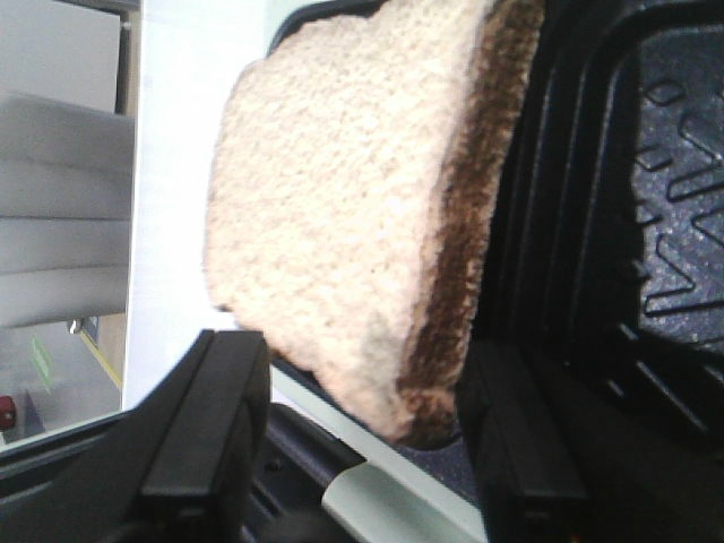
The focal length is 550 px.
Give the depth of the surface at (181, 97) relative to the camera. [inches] Maybe 17.2 in.
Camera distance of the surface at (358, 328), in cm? Close to 13.8 cm.
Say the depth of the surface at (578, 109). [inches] 4.9 in from the camera.
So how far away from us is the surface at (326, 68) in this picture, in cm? The camera is 16.0 cm from the surface at (326, 68).
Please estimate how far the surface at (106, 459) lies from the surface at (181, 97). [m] The distance is about 0.403 m.
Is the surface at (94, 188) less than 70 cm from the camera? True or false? False
